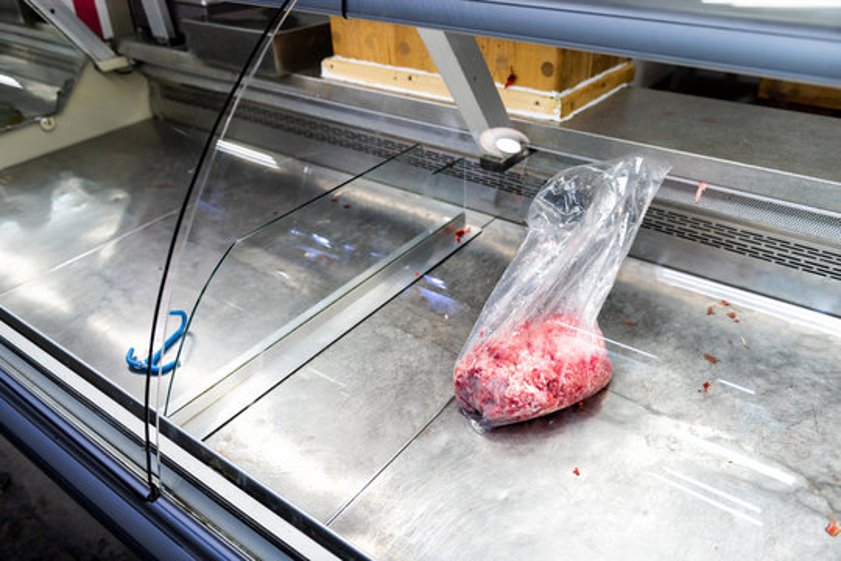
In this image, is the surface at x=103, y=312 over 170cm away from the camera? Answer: no
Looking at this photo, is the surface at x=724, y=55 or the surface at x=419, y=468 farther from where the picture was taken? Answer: In terms of distance to the camera, between the surface at x=724, y=55 and the surface at x=419, y=468 the larger belongs to the surface at x=419, y=468.
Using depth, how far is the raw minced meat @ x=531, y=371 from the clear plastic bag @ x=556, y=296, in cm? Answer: The real-world distance between the raw minced meat @ x=531, y=371 and the clear plastic bag @ x=556, y=296 is approximately 9.5cm.
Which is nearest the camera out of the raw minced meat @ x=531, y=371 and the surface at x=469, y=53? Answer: From the camera's viewpoint, the closer of the raw minced meat @ x=531, y=371 and the surface at x=469, y=53 is the raw minced meat @ x=531, y=371.
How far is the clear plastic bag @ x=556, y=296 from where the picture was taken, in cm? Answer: The distance from the camera to the clear plastic bag @ x=556, y=296 is 95.4cm.
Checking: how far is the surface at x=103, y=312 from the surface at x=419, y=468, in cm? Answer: From the surface at x=103, y=312 to the surface at x=419, y=468 it is 55.8cm.
